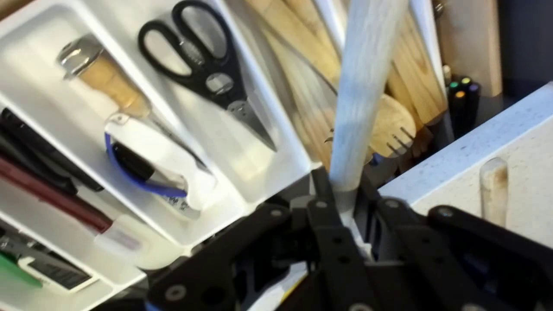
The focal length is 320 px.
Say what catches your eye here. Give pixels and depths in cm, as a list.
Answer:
- spoon (362, 86): 11.0 cm

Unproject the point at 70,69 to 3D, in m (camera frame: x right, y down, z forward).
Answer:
(-0.178, -0.075, 0.271)

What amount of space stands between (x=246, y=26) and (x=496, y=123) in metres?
0.254

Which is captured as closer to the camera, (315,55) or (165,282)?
(165,282)

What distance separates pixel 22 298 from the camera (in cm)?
37.3

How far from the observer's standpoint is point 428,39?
347mm

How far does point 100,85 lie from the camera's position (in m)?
0.285

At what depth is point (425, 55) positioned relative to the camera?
0.353 m

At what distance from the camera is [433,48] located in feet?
1.156

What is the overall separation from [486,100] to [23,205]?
1.698 feet

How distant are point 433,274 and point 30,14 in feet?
0.964

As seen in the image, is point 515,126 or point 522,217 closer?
point 515,126

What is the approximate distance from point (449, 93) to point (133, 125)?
14.37 inches

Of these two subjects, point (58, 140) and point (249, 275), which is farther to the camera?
point (58, 140)

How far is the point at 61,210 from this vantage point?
327 millimetres

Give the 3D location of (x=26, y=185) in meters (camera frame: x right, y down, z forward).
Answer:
(-0.243, 0.027, 0.304)

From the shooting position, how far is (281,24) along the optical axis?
30.4 cm

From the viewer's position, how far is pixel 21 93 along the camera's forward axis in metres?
0.272
